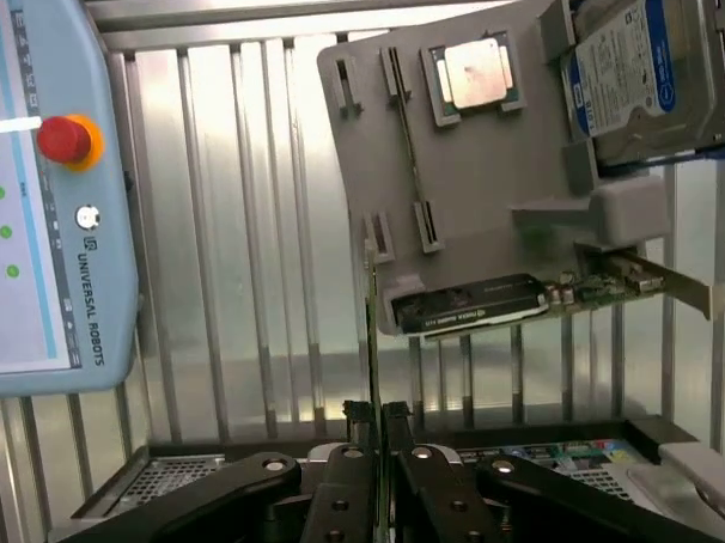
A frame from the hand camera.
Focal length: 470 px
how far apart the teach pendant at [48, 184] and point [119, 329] 11.0 centimeters
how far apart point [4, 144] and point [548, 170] 38.4 centimeters
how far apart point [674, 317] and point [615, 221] 21.3 centimeters
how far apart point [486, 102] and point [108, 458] 40.3 centimeters
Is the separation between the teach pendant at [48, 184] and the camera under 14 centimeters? no
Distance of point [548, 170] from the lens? 34.4 centimeters
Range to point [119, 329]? 32.5 centimeters
